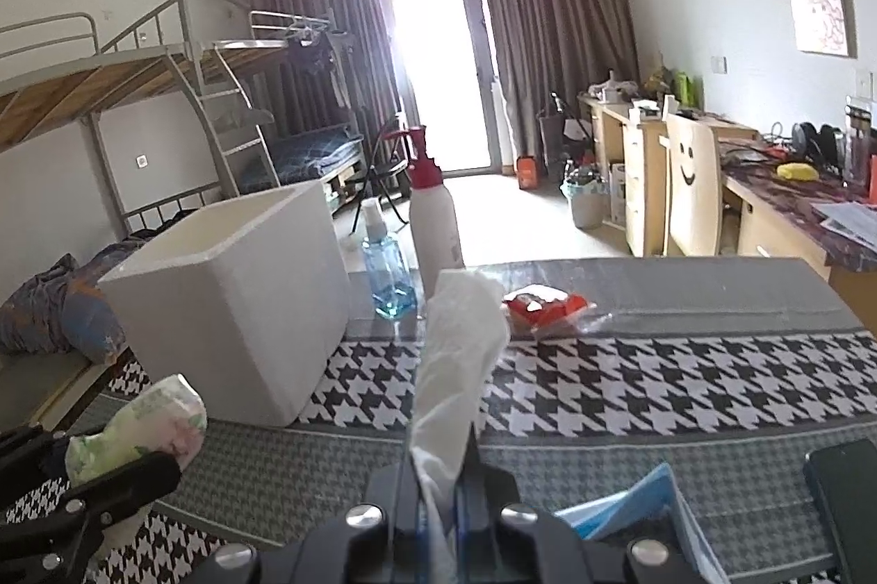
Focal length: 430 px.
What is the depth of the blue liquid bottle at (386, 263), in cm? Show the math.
True size ~ 13.2 cm
Endpoints: (372, 198), (398, 318)
Size in the image = sqrt((398 - 372)**2 + (318 - 198)**2) = 123 px
Depth = focal length * true size / size in the image = 430 * 13.2 / 123 = 46.1 cm
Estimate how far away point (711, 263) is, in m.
0.45
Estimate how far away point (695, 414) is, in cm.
27.2
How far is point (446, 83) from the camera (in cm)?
338.9
